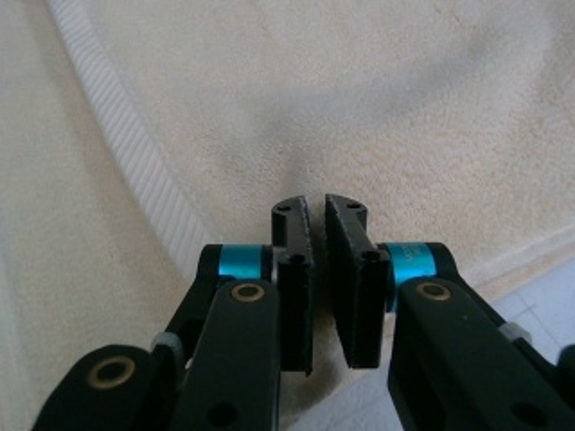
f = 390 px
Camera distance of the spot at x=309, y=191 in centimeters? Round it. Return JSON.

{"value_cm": 15}

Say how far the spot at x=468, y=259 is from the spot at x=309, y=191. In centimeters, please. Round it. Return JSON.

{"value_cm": 6}

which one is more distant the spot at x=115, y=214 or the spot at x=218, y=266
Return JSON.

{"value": "spot at x=115, y=214"}

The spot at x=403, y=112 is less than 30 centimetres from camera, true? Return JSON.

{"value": true}

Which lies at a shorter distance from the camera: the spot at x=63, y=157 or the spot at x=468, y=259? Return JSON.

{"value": "spot at x=468, y=259"}

